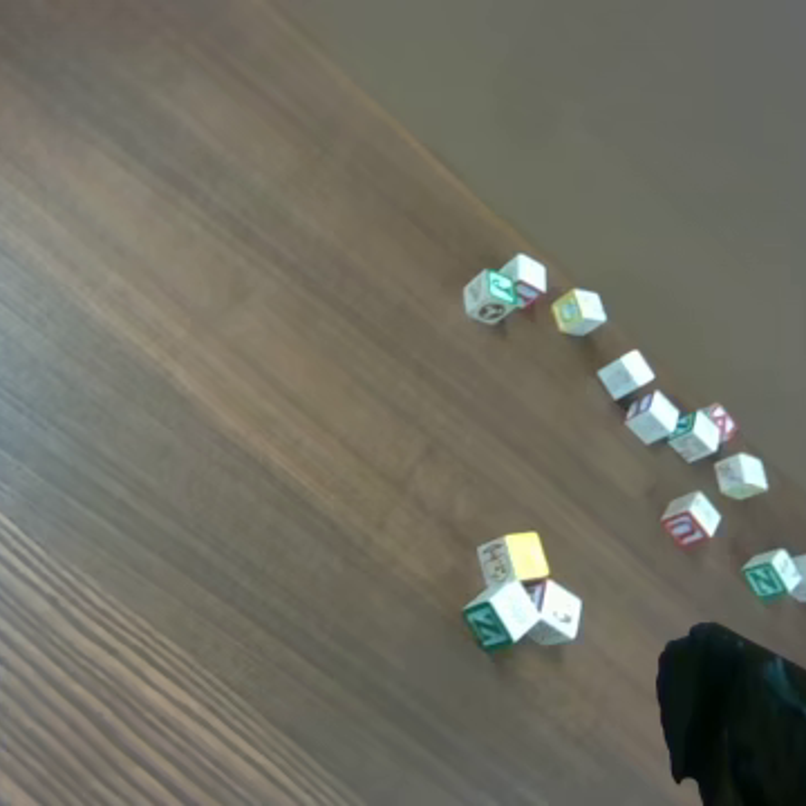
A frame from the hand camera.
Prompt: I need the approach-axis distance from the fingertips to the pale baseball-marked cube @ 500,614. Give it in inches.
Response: 10.6

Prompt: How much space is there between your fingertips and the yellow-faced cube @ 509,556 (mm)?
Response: 394

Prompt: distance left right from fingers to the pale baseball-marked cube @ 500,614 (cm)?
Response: right 10.1

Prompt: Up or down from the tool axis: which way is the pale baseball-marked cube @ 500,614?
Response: down

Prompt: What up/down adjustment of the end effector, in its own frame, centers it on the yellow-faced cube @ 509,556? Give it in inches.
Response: down 8.7

